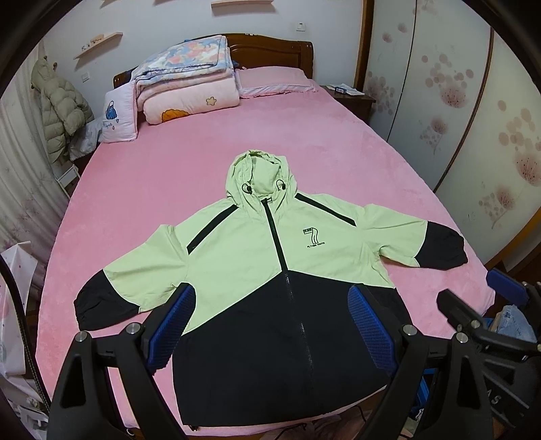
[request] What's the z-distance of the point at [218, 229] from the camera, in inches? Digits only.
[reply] 22.5
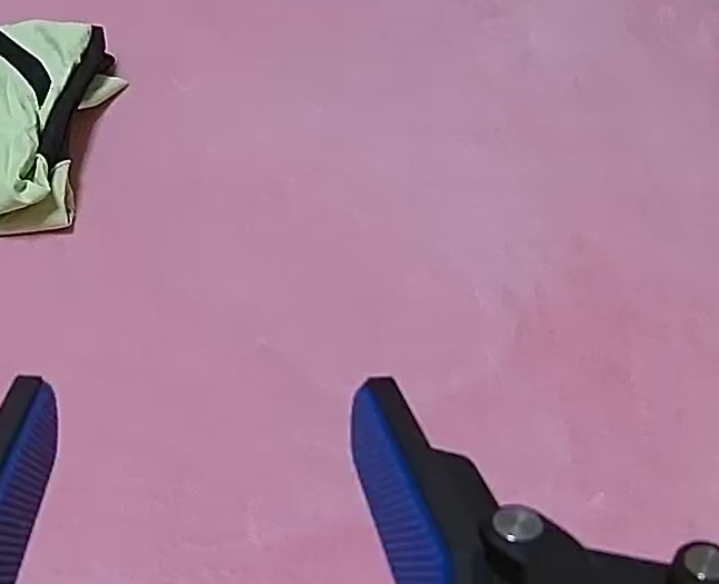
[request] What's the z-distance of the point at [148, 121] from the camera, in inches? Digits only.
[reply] 26.7
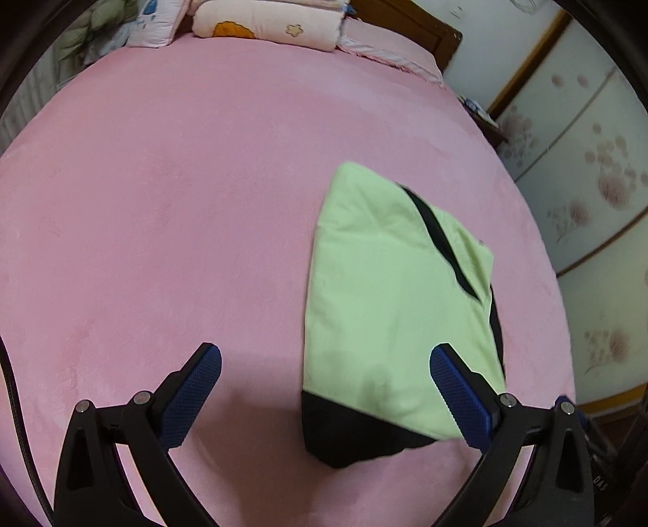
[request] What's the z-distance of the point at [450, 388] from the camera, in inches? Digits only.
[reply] 3.4
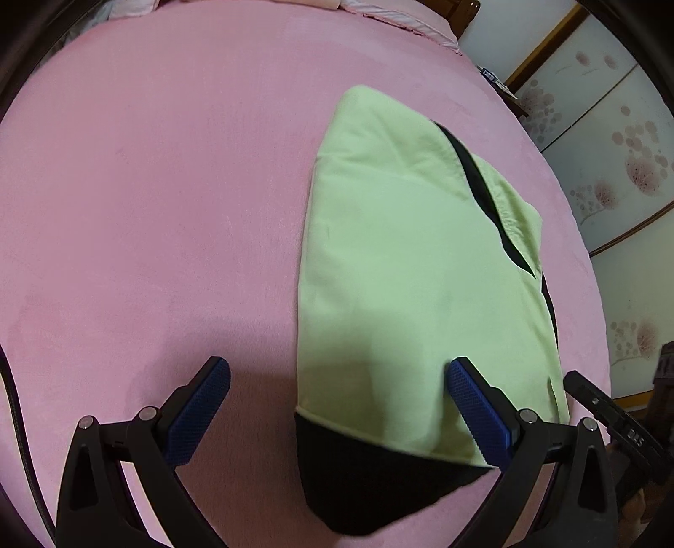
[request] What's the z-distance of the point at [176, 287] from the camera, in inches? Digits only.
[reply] 4.7
